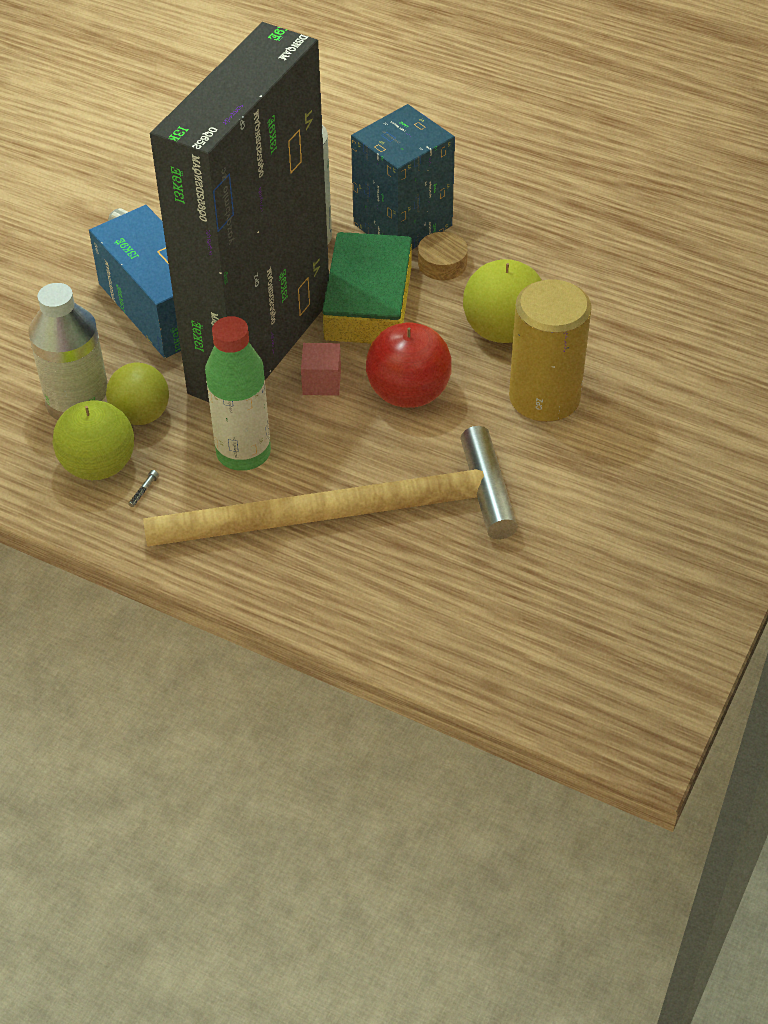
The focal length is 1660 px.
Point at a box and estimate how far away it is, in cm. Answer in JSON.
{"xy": [403, 176], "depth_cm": 159.2}
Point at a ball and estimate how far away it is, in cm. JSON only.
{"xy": [138, 392], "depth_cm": 148.4}
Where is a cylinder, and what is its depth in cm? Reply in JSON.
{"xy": [442, 256], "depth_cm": 163.8}
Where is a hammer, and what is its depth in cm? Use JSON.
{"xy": [356, 501], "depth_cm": 143.7}
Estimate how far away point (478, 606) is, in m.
1.392
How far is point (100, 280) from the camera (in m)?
1.636
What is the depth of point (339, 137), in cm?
179.0
